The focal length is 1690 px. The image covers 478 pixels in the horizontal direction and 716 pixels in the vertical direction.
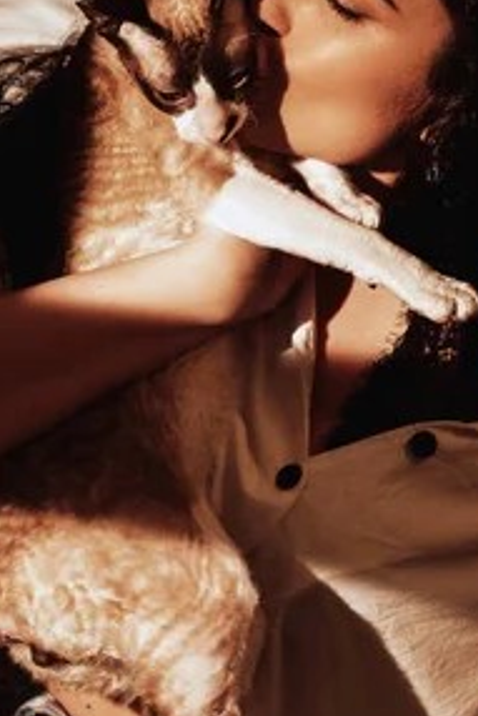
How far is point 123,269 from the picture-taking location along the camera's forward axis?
0.89 meters

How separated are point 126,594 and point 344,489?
211 millimetres

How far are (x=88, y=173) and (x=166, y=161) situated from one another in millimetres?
58

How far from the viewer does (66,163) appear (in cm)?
92

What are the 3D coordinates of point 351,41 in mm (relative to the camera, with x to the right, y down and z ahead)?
(59, -166, 897)

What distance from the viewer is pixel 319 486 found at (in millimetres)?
1046

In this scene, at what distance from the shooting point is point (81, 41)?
913 mm

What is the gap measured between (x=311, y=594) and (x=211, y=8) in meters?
0.40

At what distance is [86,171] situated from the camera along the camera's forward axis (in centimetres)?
92

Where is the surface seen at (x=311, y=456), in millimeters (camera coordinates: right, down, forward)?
(45, 61, 1046)

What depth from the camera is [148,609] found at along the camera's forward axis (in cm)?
88

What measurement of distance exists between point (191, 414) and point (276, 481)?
8cm

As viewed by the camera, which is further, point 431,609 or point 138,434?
point 431,609

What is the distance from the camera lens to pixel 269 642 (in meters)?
1.06

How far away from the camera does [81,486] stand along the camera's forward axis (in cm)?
91

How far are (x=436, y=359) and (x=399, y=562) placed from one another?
134 mm

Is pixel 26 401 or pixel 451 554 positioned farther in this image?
pixel 451 554

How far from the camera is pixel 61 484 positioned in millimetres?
916

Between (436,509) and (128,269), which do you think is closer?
(128,269)

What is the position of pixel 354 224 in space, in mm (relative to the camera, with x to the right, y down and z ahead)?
(58, -68, 862)

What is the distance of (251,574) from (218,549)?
10cm
